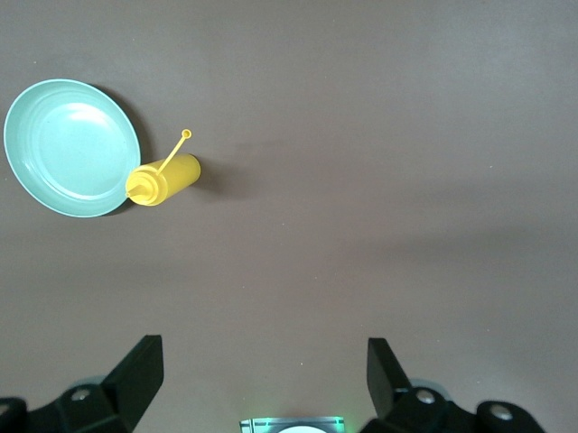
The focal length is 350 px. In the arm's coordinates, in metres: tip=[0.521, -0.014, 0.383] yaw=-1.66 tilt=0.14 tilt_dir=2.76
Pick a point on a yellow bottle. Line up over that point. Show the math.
Yellow bottle: at (155, 180)
Spot straight below the gripper: (291, 194)
Offset right in the picture: about -0.146 m
Offset up in the picture: about 0.045 m
Picture right, in the arm's axes = (cos(yaw), sin(yaw)) = (cos(-1.66), sin(-1.66)) = (-0.089, -0.996)
Picture up, in the arm's axes = (-sin(yaw), cos(yaw)) = (0.996, -0.089)
Move = offset right * picture right + offset up * picture up = -0.146 * (-0.089, -0.996) + 0.045 * (0.996, -0.089) = (0.058, 0.141) m
New position = tip + move = (0.521, -0.014) + (0.058, 0.141) = (0.579, 0.127) m
Distance to move = sqrt(0.058^2 + 0.141^2) = 0.152 m
Already lined up (within 0.02 m)? 0.152 >= 0.02, so no
